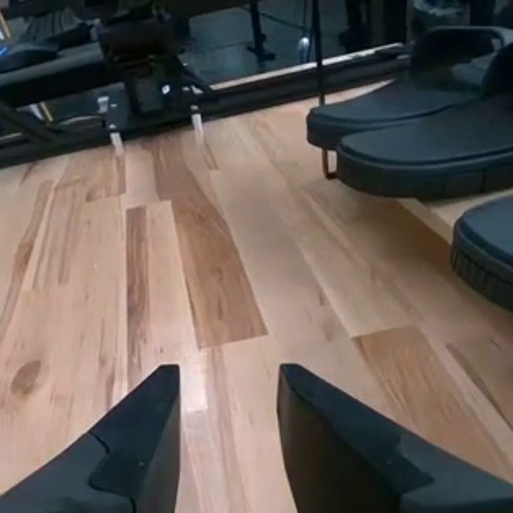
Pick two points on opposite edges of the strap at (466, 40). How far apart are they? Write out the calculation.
Actual size ≈ 8.4 cm
Edges: (411, 55), (512, 29)
Size in the image = √((512 - 411)² + (55 - 29)²) = 104 px
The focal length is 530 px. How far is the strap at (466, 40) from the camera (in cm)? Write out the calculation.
Distance from the camera = focal length × actual size / size in the image = 530 × 8.4 / 104 = 42.8 cm
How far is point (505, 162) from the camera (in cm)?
30.2
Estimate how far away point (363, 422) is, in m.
0.078
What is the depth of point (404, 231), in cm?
38.7
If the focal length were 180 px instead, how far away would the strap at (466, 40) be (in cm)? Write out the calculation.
Distance from the camera = focal length × actual size / size in the image = 180 × 8.4 / 104 = 14.5 cm
